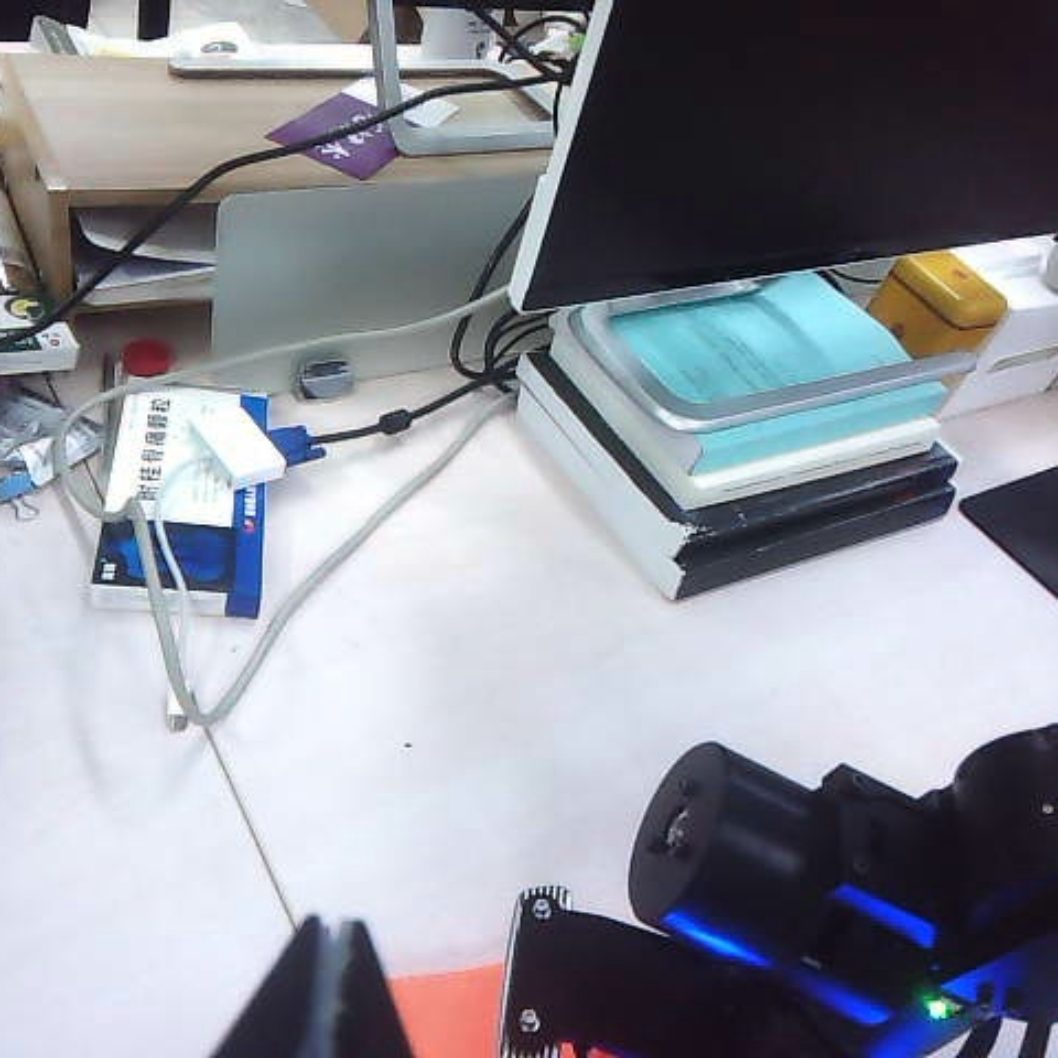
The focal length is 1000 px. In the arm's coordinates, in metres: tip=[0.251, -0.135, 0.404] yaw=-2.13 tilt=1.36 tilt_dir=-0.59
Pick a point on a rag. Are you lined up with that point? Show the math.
Rag: at (448, 1010)
Spot straight below the gripper: below the image
Error right in the image ≈ 0.070 m
Error up in the image ≈ 0.151 m
Image right, in the arm's axes = (cos(yaw), sin(yaw)) = (cos(-2.13), sin(-2.13)) = (-0.531, -0.848)
Image up, in the arm's axes = (-sin(yaw), cos(yaw)) = (0.848, -0.531)
Move = error right * image right + error up * image up = 0.070 * (-0.531, -0.848) + 0.151 * (0.848, -0.531) = (0.091, -0.140) m
Target = tip + move = (0.251, -0.135) + (0.091, -0.140) = (0.342, -0.275) m
Length of the move = sqrt(0.091^2 + (-0.140)^2) = 0.167 m
Lined up (within 0.02 m)? 0.167 >= 0.02, so no
